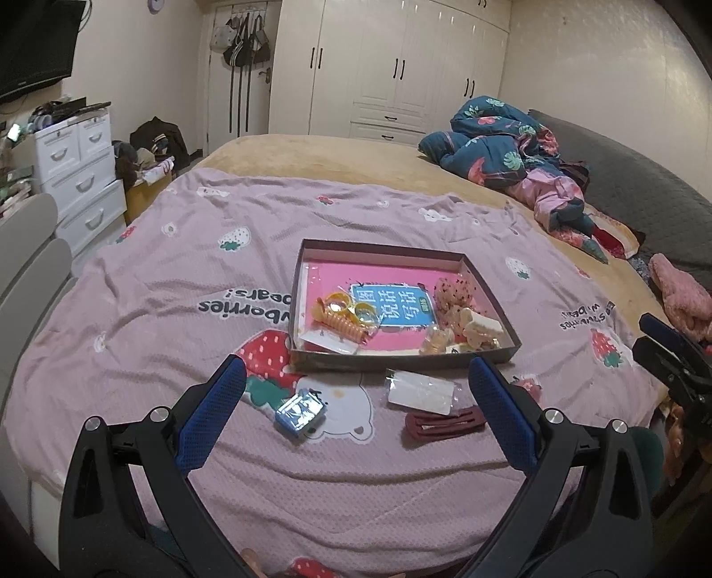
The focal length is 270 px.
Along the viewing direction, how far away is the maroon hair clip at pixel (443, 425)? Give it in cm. 25.0 cm
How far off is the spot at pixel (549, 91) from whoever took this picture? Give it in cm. 156.0 cm
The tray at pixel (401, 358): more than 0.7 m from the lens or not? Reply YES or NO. NO
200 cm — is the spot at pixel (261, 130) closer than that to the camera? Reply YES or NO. NO
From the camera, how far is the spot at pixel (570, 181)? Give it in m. 0.792 m
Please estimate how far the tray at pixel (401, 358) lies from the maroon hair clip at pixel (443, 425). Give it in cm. 8.8 cm
